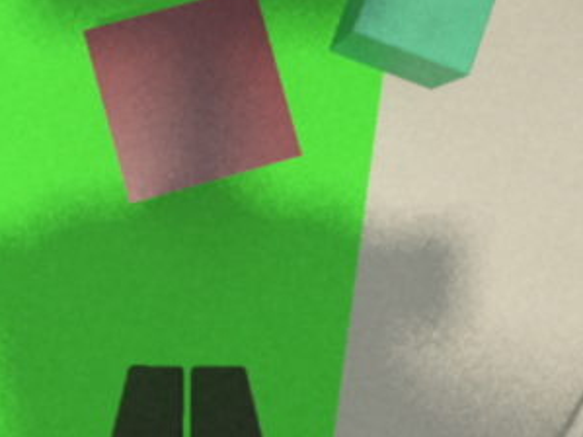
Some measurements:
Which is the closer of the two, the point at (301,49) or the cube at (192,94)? the cube at (192,94)
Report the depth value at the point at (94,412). 30.9 centimeters
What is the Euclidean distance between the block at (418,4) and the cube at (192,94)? 7.9 centimeters
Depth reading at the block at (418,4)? 28.4 centimeters
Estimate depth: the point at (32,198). 30.4 centimeters
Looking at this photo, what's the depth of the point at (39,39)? 30.3 centimeters
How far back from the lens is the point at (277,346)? 31.9 centimeters
